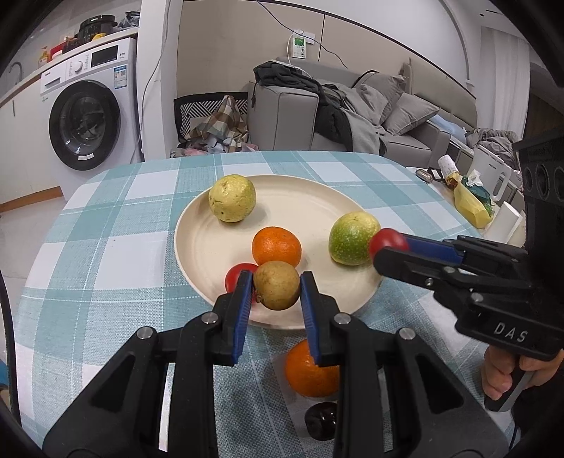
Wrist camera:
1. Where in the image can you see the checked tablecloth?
(105, 254)
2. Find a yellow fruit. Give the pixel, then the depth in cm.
(232, 198), 20.5 cm
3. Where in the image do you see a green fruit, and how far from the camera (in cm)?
(352, 237), 17.7 cm
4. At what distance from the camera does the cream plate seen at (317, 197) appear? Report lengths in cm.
26.9 cm
